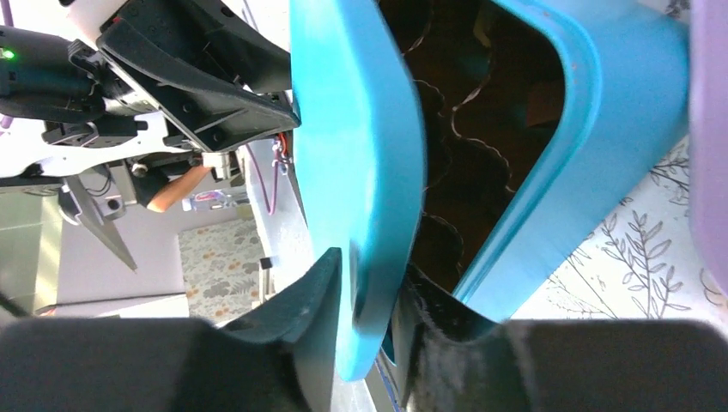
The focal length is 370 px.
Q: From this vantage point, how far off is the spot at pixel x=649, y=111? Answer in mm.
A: 101 millimeters
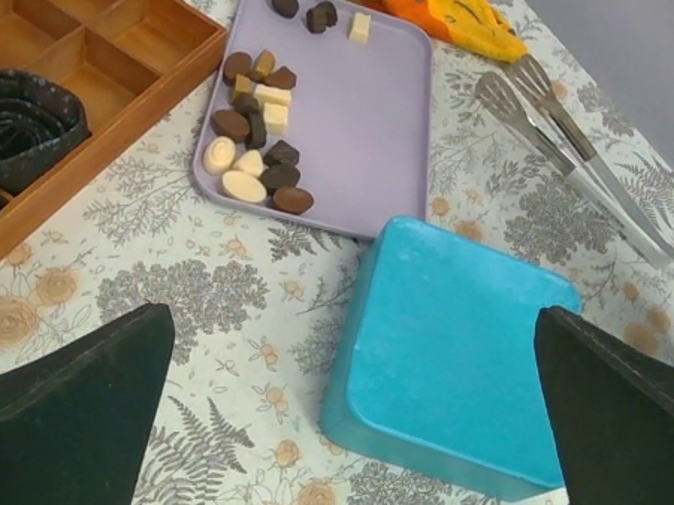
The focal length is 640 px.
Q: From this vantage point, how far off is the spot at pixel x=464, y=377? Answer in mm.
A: 478 millimeters
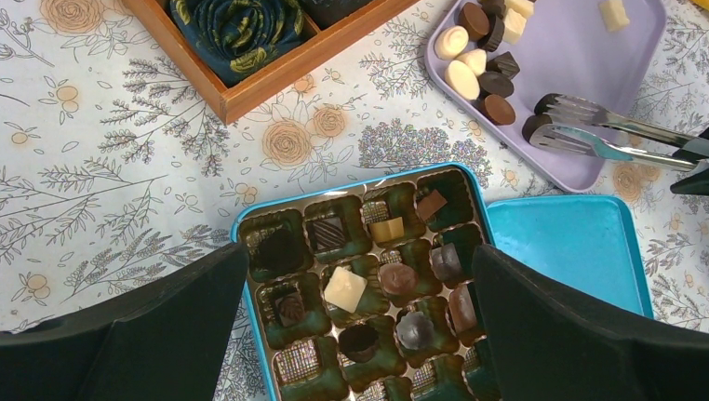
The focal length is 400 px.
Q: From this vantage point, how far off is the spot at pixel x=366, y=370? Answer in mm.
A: 290 millimeters
